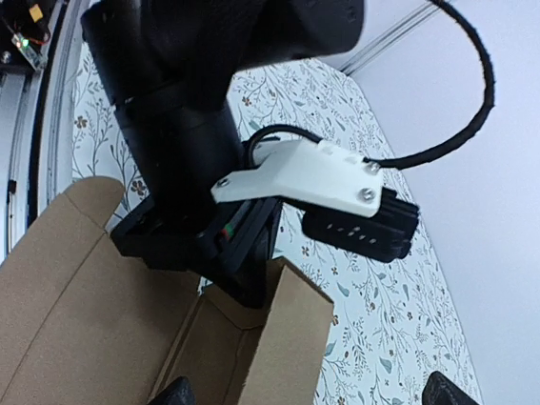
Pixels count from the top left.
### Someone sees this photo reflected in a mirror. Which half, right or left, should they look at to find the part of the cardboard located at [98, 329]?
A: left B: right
B: right

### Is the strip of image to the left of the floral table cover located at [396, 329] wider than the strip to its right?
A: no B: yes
B: yes

